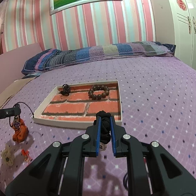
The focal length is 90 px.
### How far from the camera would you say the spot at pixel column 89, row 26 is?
~126.5 cm

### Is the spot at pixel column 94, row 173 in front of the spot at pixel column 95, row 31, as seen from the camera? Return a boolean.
true

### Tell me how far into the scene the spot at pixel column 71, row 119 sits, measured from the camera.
~30.8 cm

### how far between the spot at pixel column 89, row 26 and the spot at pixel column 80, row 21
~20.3 cm

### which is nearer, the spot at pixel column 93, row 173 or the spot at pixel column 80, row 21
the spot at pixel column 93, row 173

